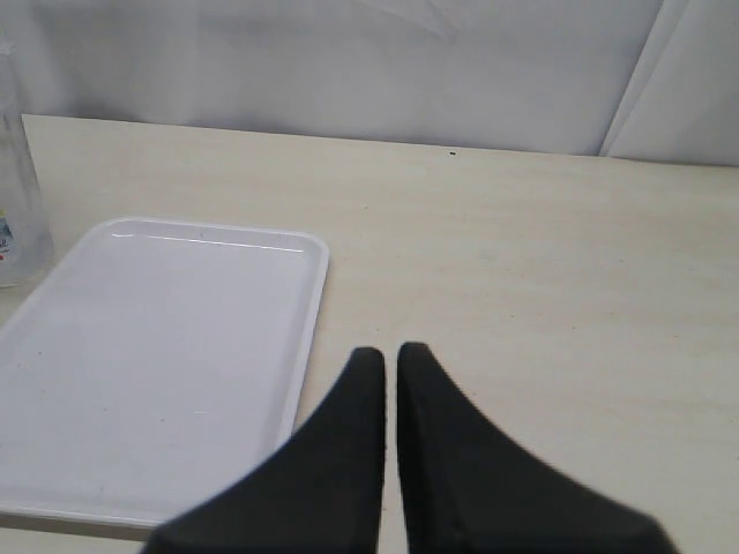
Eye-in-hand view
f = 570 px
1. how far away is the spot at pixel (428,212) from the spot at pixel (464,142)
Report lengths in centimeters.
18.1 cm.
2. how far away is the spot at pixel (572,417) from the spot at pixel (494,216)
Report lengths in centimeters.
24.1 cm.
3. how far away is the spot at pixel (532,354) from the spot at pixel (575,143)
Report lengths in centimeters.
37.7 cm.
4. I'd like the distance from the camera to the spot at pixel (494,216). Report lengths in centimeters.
55.1 cm.
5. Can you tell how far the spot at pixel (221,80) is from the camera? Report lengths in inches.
25.6 in.
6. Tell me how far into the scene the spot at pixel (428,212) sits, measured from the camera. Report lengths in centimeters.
54.8 cm.
